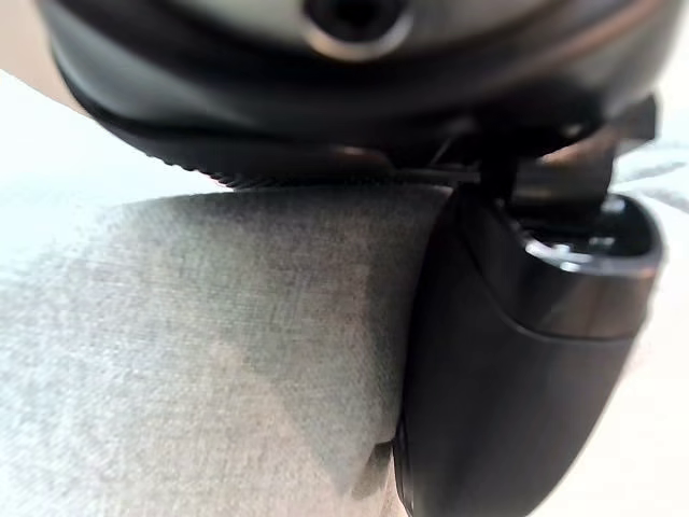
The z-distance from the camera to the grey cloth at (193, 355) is 6.7 centimetres.
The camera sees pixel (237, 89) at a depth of 4.7 centimetres.
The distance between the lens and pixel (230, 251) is 6.7 centimetres.
